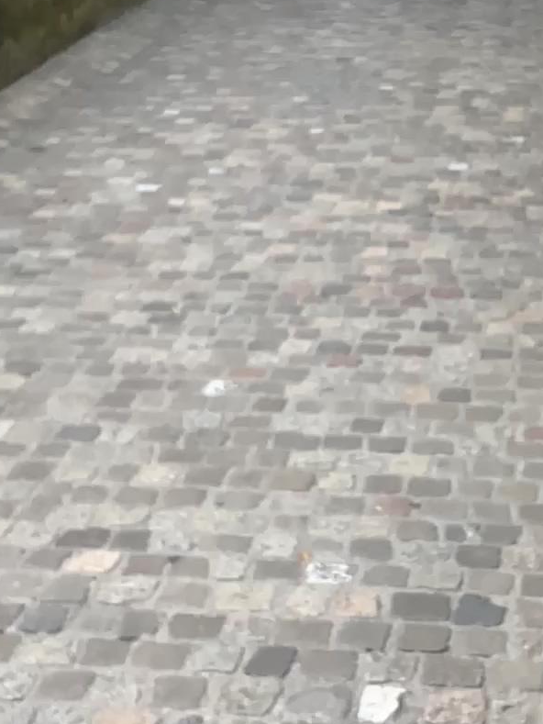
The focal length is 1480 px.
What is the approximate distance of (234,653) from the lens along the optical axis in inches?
99.2

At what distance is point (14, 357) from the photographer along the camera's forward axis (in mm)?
3868

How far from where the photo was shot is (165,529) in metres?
2.95

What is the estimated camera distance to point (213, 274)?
448 cm

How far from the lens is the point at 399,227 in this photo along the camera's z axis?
16.1 ft

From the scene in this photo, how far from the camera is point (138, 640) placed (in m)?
2.57

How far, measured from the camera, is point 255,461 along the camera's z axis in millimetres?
3241
